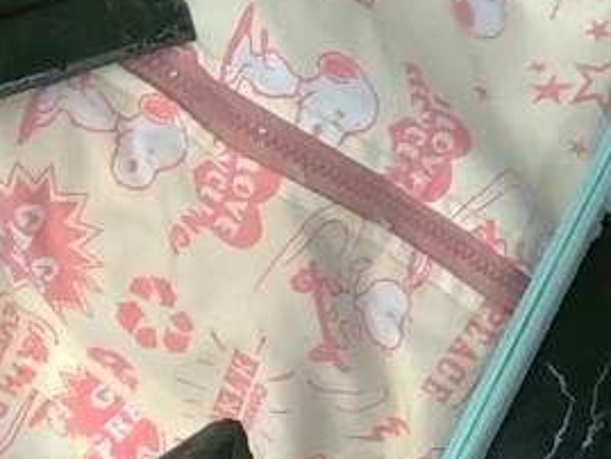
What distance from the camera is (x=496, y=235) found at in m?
0.327

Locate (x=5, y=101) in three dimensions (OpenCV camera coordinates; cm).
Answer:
(-10.1, -4.2, 32.9)

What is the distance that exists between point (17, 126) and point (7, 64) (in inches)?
1.60

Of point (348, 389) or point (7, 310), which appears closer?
point (348, 389)

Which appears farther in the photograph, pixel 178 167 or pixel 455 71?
pixel 455 71

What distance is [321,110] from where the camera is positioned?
31.7cm

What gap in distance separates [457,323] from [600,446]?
0.360 feet

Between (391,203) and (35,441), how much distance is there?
18.3 cm

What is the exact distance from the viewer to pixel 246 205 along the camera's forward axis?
318 mm

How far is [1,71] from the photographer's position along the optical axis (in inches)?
11.57

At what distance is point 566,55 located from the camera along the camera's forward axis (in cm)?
36.9

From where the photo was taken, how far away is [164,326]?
0.335 m

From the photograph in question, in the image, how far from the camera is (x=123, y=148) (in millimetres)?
323

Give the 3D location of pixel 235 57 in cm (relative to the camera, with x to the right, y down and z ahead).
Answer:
(-2.2, -5.7, 31.4)

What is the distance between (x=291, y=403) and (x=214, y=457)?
20.2cm

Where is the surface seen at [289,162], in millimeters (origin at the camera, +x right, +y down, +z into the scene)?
(-5, -22, 316)

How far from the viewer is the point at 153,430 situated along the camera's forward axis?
362 mm

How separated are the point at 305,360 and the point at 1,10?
0.486 feet

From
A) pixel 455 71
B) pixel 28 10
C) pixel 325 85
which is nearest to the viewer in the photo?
pixel 28 10

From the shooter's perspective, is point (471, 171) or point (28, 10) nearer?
point (28, 10)

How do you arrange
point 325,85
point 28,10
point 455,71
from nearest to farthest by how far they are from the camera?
point 28,10
point 325,85
point 455,71

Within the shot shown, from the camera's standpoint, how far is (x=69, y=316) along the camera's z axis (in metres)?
0.349
